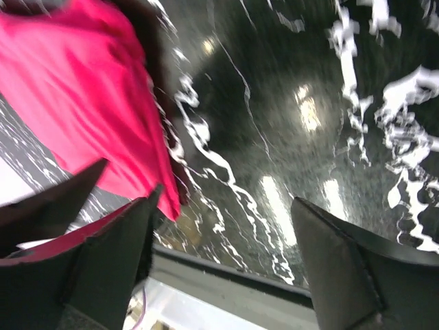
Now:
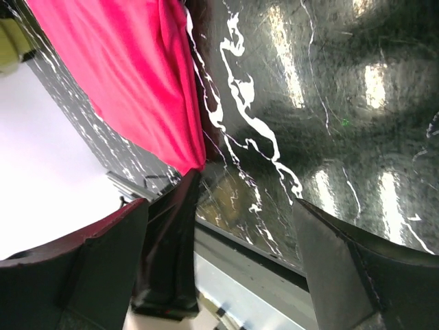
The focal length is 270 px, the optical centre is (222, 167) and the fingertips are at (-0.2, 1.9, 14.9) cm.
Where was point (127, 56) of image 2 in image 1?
[97, 110]
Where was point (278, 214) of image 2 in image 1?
[240, 230]
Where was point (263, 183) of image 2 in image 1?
[223, 204]
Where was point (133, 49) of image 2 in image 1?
[102, 104]
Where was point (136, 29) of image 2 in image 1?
[106, 89]
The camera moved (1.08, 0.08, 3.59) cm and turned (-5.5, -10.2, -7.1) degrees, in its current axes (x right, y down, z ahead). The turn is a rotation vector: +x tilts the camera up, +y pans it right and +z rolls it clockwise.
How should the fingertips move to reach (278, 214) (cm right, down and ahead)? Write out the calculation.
Match in image 1: (240, 230)
Lens distortion: small
Without the rotation = (240, 230) rotated by (5.5, 10.2, 7.1) degrees = (282, 209)
Shift in y = 209 - 214 = -5 px, too small to triangulate
Depth by eye ≈ 24.2 cm
Right of the camera = (x - centre x) × depth / focal length = (278 - 222) × 24.2 / 270 = 5.0 cm
Down from the camera = (y - centre y) × depth / focal length = (214 - 167) × 24.2 / 270 = 4.2 cm
Offset = (right, down, depth) - fingertips = (5.0, 4.2, 24.2) - (-0.2, 1.9, 14.9) = (5.2, 2.3, 9.3) cm
Is that point where the fingertips would close? no
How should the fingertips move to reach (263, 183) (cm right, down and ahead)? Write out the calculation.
Match in image 1: (223, 204)
Lens distortion: small
Without the rotation = (223, 204) rotated by (5.5, 10.2, 7.1) degrees = (268, 181)
Shift in x = 268 - 263 = 5 px, too small to triangulate
Depth by eye ≈ 22.7 cm
Right of the camera = (x - centre x) × depth / focal length = (263 - 222) × 22.7 / 270 = 3.4 cm
Down from the camera = (y - centre y) × depth / focal length = (183 - 167) × 22.7 / 270 = 1.3 cm
Offset = (right, down, depth) - fingertips = (3.4, 1.3, 22.7) - (-0.2, 1.9, 14.9) = (3.6, -0.6, 7.8) cm
Is that point where the fingertips would close? no
